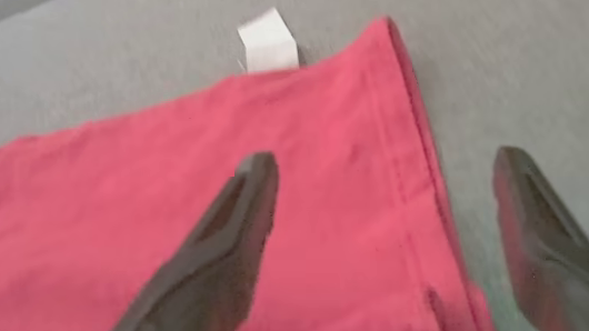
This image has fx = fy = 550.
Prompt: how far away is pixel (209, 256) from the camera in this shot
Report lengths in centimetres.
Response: 9

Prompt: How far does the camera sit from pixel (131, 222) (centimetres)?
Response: 25

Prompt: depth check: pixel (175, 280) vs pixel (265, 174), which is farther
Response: pixel (265, 174)

